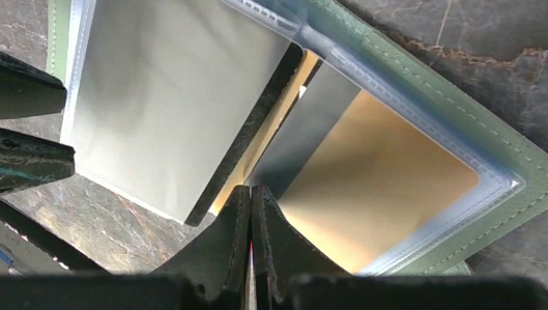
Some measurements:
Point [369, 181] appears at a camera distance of 0.127 metres.
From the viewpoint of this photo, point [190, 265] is 0.082 metres away.
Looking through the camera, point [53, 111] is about 0.141 metres away.
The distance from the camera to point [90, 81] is 0.139 metres.
